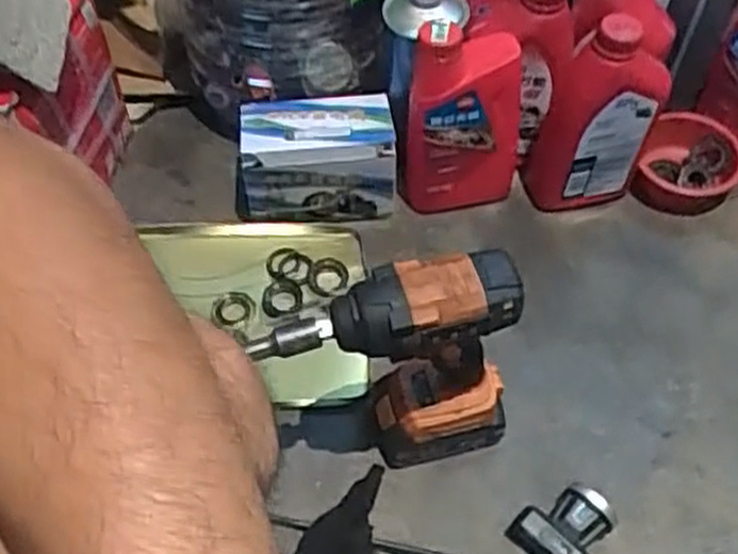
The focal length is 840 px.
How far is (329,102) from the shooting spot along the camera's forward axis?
0.902 m

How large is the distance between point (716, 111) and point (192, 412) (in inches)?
34.86

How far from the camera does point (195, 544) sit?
23.4 centimetres

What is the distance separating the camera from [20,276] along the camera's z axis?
0.247 meters

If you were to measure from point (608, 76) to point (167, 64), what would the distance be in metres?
0.510

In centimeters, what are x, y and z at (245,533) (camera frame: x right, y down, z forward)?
(-3.6, 7.5, 24.5)

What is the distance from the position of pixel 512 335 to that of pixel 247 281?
11.24 inches

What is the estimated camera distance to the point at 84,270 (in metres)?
0.255

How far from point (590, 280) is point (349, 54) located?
0.351 meters

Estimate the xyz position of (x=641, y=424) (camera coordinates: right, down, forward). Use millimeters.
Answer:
(259, 140, 805)

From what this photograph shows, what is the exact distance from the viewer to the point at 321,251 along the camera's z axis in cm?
90.8

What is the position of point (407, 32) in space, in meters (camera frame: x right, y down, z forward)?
(0.038, -0.242, 0.833)

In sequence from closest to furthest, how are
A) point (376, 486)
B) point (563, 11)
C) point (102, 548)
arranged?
point (102, 548), point (376, 486), point (563, 11)

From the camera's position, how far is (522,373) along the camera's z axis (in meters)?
0.817

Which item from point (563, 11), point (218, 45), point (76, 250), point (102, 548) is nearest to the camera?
point (102, 548)

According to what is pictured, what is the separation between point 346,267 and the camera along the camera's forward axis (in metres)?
0.893

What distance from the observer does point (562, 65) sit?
0.871 metres

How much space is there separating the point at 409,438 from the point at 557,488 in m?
0.145

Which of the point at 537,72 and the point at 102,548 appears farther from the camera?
the point at 537,72

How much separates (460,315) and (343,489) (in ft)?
0.808

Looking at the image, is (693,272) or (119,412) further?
(693,272)

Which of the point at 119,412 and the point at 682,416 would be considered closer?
the point at 119,412

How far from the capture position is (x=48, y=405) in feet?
0.789
